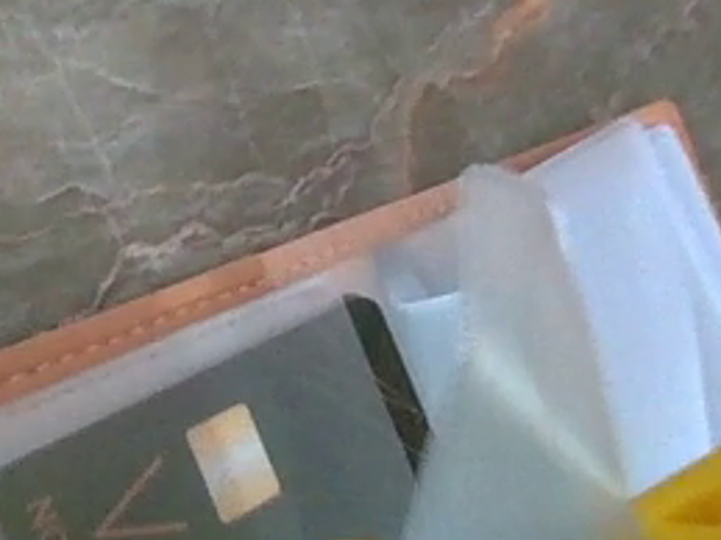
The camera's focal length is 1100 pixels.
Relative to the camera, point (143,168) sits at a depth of 12.8 cm.
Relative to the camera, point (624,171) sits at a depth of 17.6 cm.
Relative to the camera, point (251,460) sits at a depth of 12.8 cm.
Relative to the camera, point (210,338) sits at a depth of 12.8 cm.
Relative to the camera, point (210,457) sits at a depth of 12.5 cm.
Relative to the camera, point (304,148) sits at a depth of 14.5 cm.
